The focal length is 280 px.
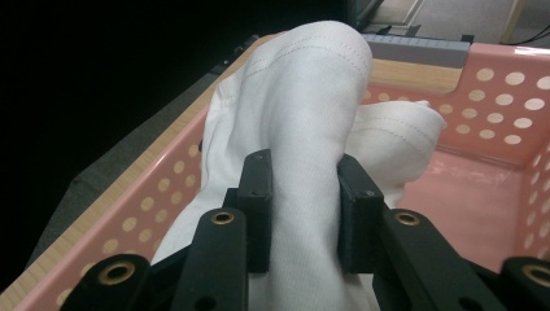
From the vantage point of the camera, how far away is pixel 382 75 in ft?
0.738

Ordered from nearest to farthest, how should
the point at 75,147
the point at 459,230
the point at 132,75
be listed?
the point at 459,230, the point at 75,147, the point at 132,75

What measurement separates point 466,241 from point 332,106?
15.6cm

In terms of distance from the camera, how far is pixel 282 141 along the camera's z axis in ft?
0.292

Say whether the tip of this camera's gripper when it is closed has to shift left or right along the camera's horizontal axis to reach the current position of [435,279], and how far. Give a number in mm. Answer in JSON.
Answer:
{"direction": "right", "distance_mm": 21}

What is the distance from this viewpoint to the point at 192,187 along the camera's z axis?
0.671ft

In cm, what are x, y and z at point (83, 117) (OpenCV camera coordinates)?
(-82.2, -16.3, 120.6)

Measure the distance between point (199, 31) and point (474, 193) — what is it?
5.215 feet

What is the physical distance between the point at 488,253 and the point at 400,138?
135 mm

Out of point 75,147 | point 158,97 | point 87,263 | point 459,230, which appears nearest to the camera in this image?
point 87,263

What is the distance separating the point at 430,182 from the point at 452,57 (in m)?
0.089

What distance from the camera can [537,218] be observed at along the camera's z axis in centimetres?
15.5

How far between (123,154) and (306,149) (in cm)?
147.1

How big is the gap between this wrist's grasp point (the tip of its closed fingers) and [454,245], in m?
0.138

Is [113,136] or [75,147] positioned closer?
[75,147]

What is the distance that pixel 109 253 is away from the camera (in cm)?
16.5

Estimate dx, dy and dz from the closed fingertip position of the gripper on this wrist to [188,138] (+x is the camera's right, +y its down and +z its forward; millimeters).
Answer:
(-67, -18, 78)

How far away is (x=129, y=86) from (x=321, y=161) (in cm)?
144.8

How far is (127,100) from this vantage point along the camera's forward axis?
4.377 ft

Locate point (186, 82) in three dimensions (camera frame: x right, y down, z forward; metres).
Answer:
(-0.490, -0.405, 1.560)

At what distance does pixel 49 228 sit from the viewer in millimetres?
1148

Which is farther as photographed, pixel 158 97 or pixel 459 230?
pixel 158 97

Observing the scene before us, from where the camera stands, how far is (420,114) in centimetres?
10.0

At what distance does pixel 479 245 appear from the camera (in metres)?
0.177

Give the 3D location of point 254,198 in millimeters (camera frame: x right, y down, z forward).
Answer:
(-5, 11, 72)

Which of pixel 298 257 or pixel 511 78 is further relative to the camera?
pixel 511 78

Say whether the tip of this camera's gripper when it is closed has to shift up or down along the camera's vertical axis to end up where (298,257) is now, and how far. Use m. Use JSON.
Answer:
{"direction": "down", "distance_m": 0.020}
